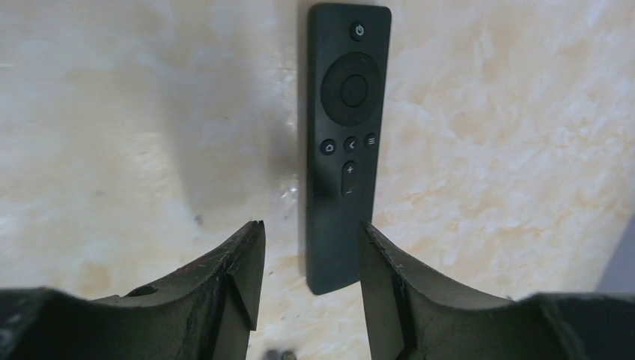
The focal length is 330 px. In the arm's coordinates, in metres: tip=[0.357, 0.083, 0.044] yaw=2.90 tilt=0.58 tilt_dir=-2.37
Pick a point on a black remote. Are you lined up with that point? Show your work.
Black remote: at (349, 28)
Going straight down, the gripper lands at: (292, 201)
Error right in the image ≈ 0.022 m
Error up in the image ≈ 0.085 m
Image right, in the arm's axes = (cos(yaw), sin(yaw)) = (cos(2.90), sin(2.90)) = (-0.971, 0.239)
Image up, in the arm's axes = (-sin(yaw), cos(yaw)) = (-0.239, -0.971)
Move = error right × image right + error up × image up = 0.022 × (-0.971, 0.239) + 0.085 × (-0.239, -0.971) = (-0.042, -0.077) m
Target = tip + move = (0.357, 0.083) + (-0.042, -0.077) = (0.315, 0.006) m
Length of the move = √((-0.042)² + (-0.077)²) = 0.088 m
Lined up (within 0.02 m)? 0.088 ≥ 0.02, so no
